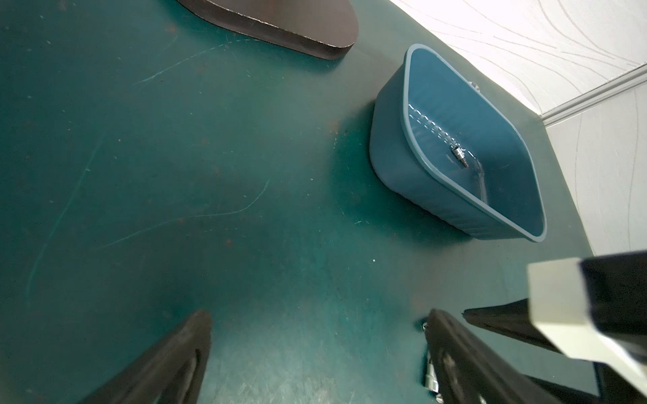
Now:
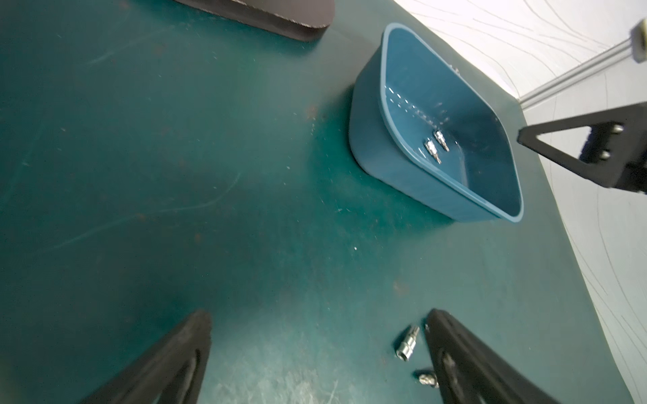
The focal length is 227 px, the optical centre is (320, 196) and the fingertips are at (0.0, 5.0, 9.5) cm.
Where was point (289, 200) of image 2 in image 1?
[312, 210]
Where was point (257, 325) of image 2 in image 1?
[280, 329]
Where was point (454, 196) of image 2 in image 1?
[473, 212]
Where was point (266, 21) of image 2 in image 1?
[295, 41]
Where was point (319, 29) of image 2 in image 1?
[344, 48]
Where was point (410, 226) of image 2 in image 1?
[428, 241]
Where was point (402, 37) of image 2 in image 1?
[424, 57]
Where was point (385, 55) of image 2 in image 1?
[408, 73]
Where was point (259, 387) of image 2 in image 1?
[280, 390]
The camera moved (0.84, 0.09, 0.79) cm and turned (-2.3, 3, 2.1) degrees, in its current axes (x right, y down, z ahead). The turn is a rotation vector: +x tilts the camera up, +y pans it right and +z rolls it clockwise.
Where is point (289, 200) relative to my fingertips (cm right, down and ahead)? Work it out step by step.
In image 1: (312, 210)
Lens distortion: small
Corrected for the turn = (312, 210) rotated by (2.3, -3, -2.1) degrees = (300, 201)
Shift in x = 300 − 289 = 11 px
Pixels from centre = 300 − 320 = -20 px
Depth = (focal length × move right − pixels from centre × move ahead) / shift = (227 × 0.84 − (-20) × 0.79) / 11 = (190.68 − (-15.8)) / 11 = 206.48 / 11 = 18.8 cm
Right of the camera = (x − centre x) × depth / focal length = (289 − 320) × 18.8 / 227 = -2.6 cm
Down from the camera = (y − centre y) × depth / focal length = (200 − 196) × 18.8 / 227 = 0.3 cm
From the fingertips = (right, down, depth) − fingertips = (-2.6, 0.3, 18.8) − (0.0, 5.0, 9.5) = (-2.6, -4.7, 9.3) cm
Between the fingers? no
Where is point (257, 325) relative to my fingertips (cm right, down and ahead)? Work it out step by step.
In image 1: (280, 329)
Lens distortion: small
Corrected for the turn = (280, 329) rotated by (2.3, -3, -2.1) degrees = (273, 320)
Shift in x = 273 − 257 = 16 px
Pixels from centre = 273 − 320 = -47 px
Depth = (focal length × move right − pixels from centre × move ahead) / shift = (227 × 0.84 − (-47) × 0.79) / 16 = (190.68 − (-37.13)) / 16 = 227.81 / 16 = 14.2 cm
Right of the camera ≈ -3.9 cm
Down from the camera ≈ 7.5 cm
From the fingertips = (right, down, depth) − fingertips = (-3.9, 7.5, 14.2) − (0.0, 5.0, 9.5) = (-3.9, 2.5, 4.7) cm
Between the fingers? no
